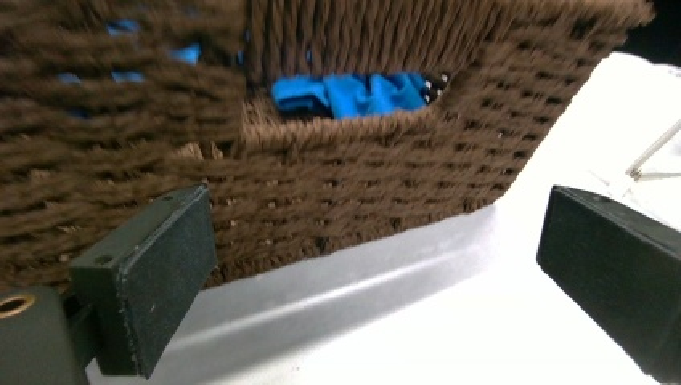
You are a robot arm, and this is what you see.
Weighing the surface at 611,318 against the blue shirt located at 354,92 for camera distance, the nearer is the surface at 611,318.
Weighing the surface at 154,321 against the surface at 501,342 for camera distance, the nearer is the surface at 154,321.
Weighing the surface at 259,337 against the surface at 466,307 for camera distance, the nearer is the surface at 259,337.
